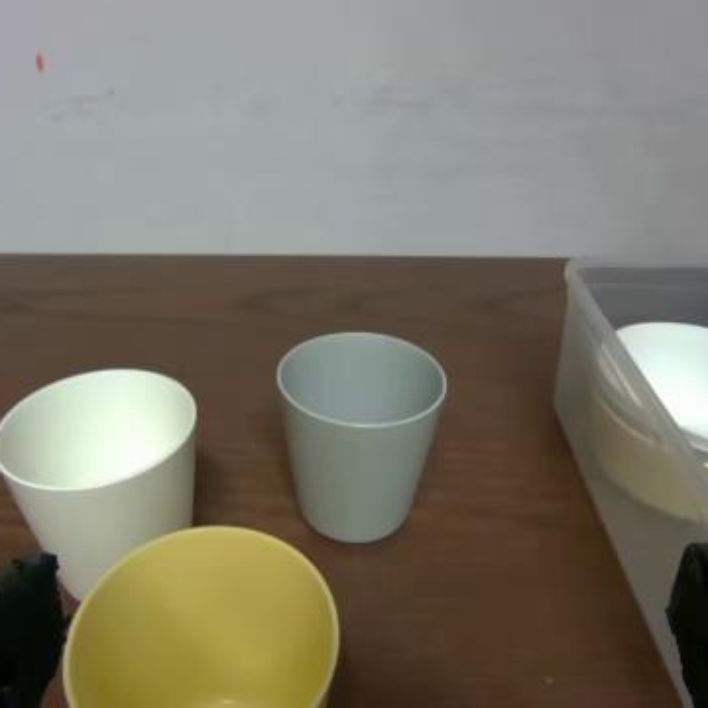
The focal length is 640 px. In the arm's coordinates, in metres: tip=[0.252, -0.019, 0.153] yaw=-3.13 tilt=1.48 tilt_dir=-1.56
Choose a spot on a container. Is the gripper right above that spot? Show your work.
Container: pixel (608, 425)
Spot straight below the gripper: below the picture
Gap right in the picture: about 0.126 m
Gap up in the picture: about 0.178 m
Picture right, in the arm's axes = (cos(yaw), sin(yaw)) = (cos(-3.13), sin(-3.13)) = (-1.000, -0.012)
Picture up, in the arm's axes = (-sin(yaw), cos(yaw)) = (0.012, -1.000)
Move = gap right * picture right + gap up * picture up = 0.126 * (-1.000, -0.012) + 0.178 * (0.012, -1.000) = (-0.124, -0.180) m
Goal = tip + move = (0.252, -0.019) + (-0.124, -0.180) = (0.128, -0.199) m
Distance to move = sqrt((-0.124)^2 + (-0.180)^2) = 0.219 m
Lined up (within 0.02 m)? 0.219 >= 0.02, so no
